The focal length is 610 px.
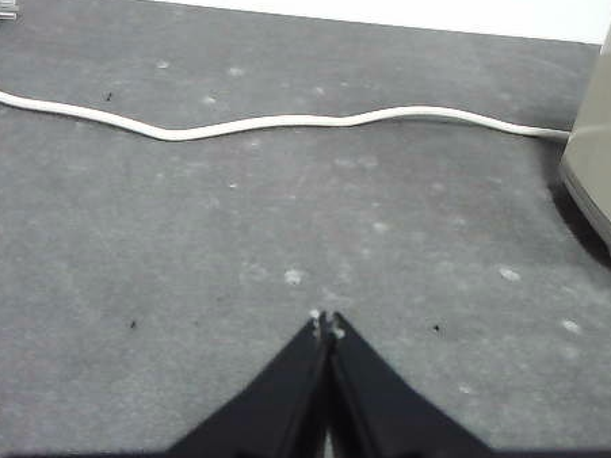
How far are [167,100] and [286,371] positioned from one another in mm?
429

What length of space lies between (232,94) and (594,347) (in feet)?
1.14

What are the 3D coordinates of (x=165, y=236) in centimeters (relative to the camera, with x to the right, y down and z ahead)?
(-7.9, 0.4, 35.1)

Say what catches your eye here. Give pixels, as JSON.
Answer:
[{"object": "white power cord", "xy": [237, 126]}]

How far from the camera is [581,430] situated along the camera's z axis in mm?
265

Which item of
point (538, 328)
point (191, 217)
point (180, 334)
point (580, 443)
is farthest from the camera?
point (191, 217)

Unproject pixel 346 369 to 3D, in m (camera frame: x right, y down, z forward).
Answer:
(0.007, 0.024, 0.104)

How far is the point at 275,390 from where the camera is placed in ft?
0.32

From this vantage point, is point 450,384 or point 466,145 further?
point 466,145

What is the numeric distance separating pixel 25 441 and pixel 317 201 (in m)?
0.22

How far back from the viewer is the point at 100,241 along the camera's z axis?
0.34m

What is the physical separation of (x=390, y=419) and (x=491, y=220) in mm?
331

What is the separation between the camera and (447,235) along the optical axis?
378 mm

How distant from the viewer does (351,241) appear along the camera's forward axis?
0.36 m

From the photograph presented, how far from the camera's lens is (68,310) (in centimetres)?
29.7

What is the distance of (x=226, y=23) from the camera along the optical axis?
0.68m

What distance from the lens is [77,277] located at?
31.7 centimetres

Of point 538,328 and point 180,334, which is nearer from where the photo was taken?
point 180,334
